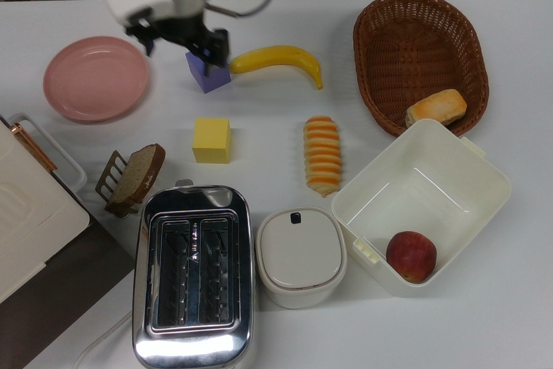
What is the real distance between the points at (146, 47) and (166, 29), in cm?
11.5
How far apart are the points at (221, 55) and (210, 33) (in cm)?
3.6
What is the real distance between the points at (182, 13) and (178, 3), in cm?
2.1
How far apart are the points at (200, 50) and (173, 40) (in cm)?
4.0
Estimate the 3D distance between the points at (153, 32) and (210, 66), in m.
0.096
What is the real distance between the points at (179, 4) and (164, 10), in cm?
2.0
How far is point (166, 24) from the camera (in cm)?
63.4
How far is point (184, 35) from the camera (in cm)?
65.9
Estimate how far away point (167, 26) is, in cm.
63.9
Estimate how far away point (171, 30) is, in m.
0.644
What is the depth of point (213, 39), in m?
0.693
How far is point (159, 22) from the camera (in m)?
0.637
